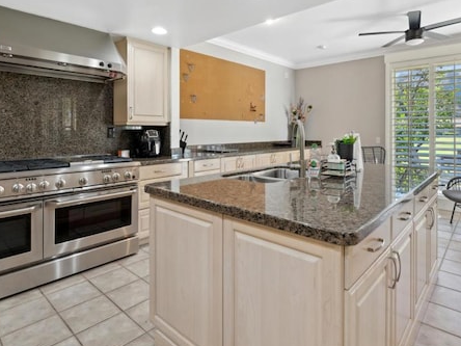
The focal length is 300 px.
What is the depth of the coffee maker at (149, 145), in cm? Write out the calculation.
Edge pixels: (149, 128), (149, 157)
True span ≈ 34.8 cm
Span in the image = 157 − 128 = 29 px
Distance = focal length × true span / span in the image = 300 × 34.8 / 29 = 360.0 cm
